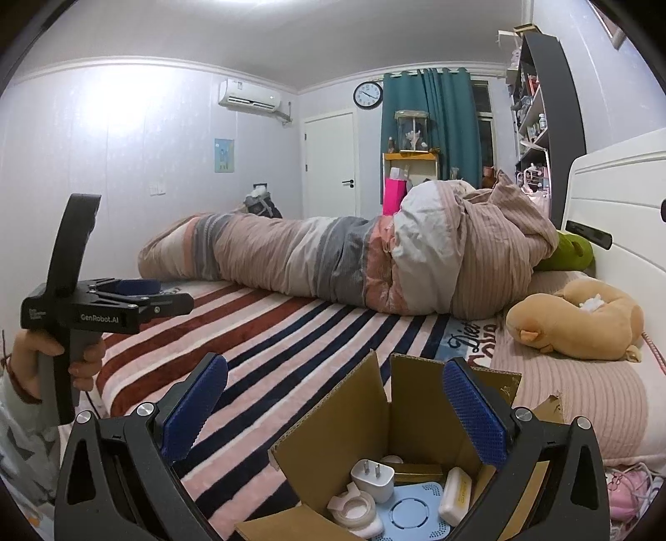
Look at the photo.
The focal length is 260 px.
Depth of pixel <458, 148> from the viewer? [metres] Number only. 2.31
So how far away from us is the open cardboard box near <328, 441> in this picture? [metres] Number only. 0.18
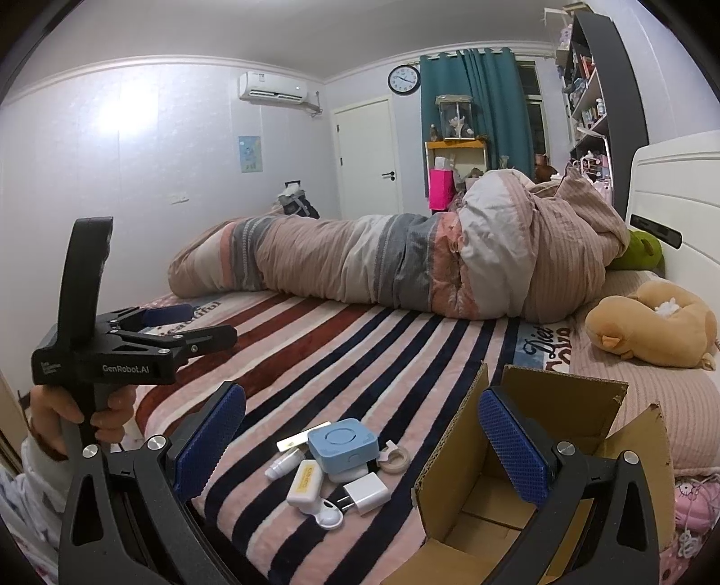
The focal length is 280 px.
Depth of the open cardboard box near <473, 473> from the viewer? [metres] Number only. 0.24
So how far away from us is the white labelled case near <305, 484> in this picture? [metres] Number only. 0.28
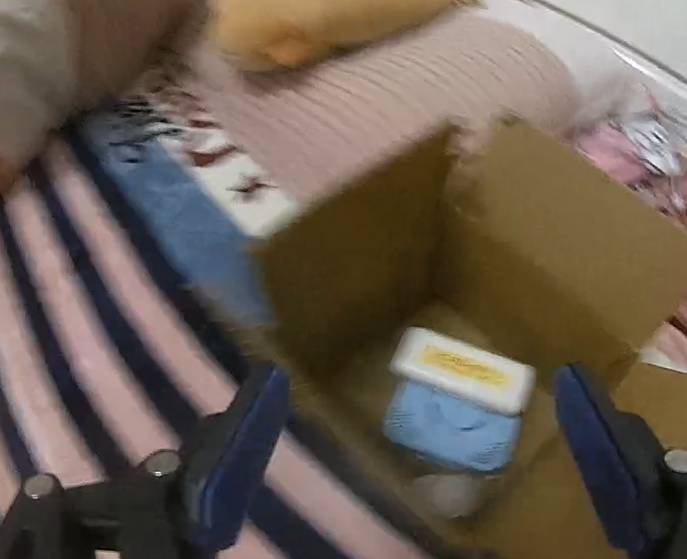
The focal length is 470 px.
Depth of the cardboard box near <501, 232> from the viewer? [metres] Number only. 0.26
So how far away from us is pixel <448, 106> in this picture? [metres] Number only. 0.38
